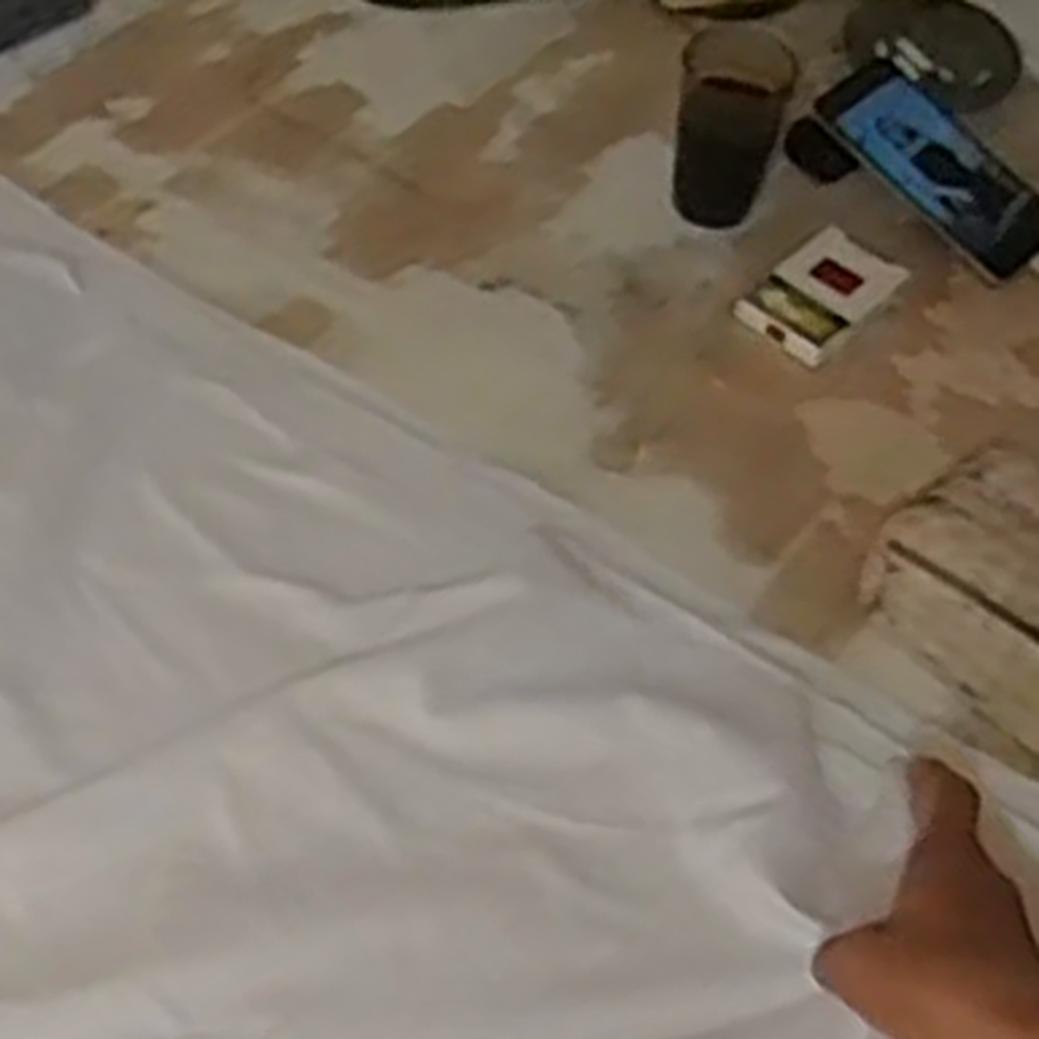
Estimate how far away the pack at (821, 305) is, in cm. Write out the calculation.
Opposite edges: (770, 341), (868, 249)
Actual size ≈ 7.8 cm
Size in pixels = √((868 − 770)² + (341 − 249)²) = 134 px
Focal length ≈ 1620 px
Depth = focal length × actual size / size in pixels = 1620 × 7.8 / 134 = 94.3 cm
